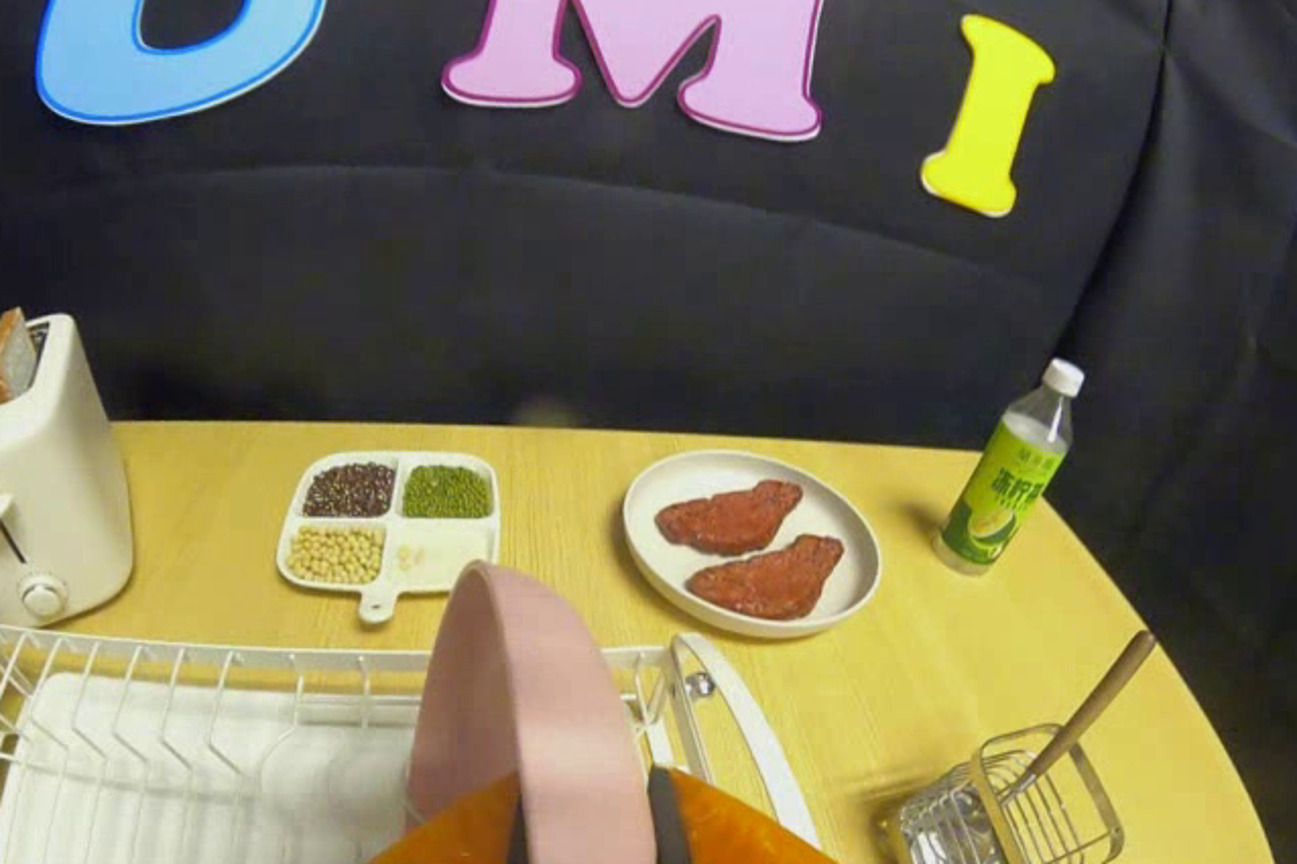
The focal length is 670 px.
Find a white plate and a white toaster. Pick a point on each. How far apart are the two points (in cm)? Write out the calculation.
White plate: at (710, 470), depth ≈ 53.9 cm
White toaster: at (41, 456), depth ≈ 27.5 cm
Difference across the image ≈ 40.6 cm
Depth difference = 53.9 - 27.5 = 26.4 cm
Straight-line distance = √(difference across the image² + depth difference²) = √(40.6² + 26.4²) = 48.4 cm
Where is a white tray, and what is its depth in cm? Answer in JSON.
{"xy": [448, 541], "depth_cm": 44.5}
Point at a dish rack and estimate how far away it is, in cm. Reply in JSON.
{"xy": [157, 781], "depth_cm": 27.0}
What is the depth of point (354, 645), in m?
0.379
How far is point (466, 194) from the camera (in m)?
0.489
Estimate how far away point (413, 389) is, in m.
0.609
